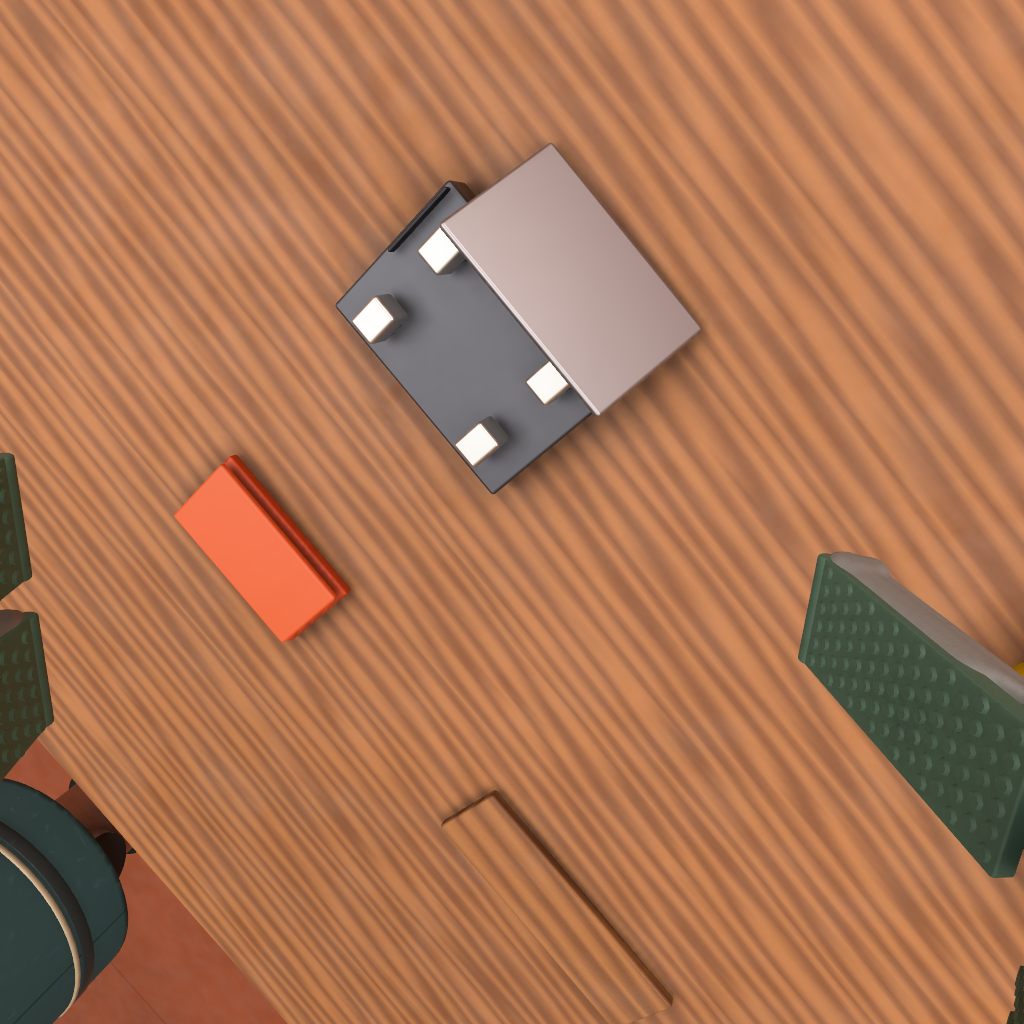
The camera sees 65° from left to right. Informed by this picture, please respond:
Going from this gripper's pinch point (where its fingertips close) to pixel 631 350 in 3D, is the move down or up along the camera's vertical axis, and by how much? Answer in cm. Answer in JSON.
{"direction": "up", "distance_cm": 9.5}

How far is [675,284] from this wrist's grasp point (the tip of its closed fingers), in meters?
0.267

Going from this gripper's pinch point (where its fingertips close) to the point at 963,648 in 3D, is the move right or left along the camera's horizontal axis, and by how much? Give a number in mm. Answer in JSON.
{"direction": "right", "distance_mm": 92}

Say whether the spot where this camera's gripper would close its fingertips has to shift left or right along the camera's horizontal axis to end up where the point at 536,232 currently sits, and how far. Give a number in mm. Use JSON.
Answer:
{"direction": "right", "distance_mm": 27}

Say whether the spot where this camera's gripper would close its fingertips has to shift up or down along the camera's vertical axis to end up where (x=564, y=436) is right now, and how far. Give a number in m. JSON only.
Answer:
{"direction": "up", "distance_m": 0.057}

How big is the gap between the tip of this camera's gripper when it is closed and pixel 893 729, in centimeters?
9.2

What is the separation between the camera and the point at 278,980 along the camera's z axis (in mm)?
639

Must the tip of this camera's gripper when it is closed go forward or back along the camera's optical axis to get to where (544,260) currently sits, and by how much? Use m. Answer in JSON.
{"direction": "forward", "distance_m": 0.201}

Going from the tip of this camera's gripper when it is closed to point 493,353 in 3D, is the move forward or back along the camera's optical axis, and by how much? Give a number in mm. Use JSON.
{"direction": "forward", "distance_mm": 230}

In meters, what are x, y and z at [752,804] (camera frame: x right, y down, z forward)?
(0.137, 0.167, 0.462)

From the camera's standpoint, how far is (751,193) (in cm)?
36.7

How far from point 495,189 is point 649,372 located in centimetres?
11.1

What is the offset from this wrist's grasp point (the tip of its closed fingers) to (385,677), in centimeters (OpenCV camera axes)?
(-6.5, 8.6, 34.1)

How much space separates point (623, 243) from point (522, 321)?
64 millimetres

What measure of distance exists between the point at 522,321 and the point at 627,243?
65 mm

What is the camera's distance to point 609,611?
0.452m

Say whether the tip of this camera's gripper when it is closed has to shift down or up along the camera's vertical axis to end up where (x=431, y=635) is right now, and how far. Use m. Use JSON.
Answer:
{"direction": "down", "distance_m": 0.056}

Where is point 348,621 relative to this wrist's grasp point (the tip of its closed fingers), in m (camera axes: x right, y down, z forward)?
(-0.087, 0.050, 0.336)

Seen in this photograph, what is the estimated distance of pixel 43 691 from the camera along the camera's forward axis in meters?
0.170

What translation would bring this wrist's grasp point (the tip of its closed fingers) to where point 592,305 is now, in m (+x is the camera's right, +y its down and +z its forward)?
(0.053, -0.115, 0.203)
